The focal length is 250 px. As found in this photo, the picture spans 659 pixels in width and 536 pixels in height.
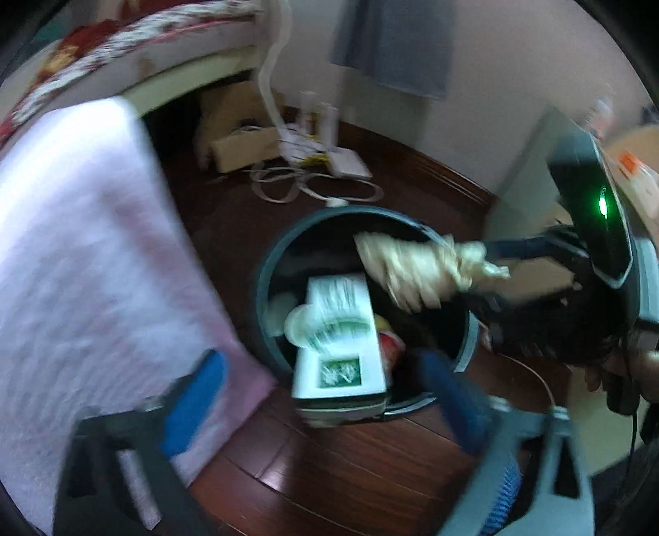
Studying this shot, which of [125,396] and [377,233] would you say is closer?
[125,396]

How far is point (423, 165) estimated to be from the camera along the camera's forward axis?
0.706m

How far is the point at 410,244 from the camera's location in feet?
1.018

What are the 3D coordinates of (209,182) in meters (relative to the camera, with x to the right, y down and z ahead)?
(-0.339, -0.298, 0.661)

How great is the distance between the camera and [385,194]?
679 mm

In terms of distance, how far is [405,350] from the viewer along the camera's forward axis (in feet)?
1.233

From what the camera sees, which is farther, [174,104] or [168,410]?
[174,104]

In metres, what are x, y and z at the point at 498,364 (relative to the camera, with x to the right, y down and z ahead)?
(0.409, 0.192, 0.457)

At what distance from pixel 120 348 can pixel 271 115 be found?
782mm

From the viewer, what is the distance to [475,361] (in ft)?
1.501

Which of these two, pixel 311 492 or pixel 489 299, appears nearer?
pixel 489 299

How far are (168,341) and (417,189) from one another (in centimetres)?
76.5

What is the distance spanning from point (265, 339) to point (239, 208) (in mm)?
492

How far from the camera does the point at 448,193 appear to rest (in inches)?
27.97

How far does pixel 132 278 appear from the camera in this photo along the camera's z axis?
9.5 centimetres

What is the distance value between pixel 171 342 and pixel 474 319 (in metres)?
0.281

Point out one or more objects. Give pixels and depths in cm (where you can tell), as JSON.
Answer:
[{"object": "dark round bin", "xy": [264, 285], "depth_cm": 24.4}, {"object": "pink cloth", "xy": [82, 248]}, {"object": "bed", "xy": [124, 50]}]

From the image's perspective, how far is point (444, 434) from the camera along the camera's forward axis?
15.03 inches
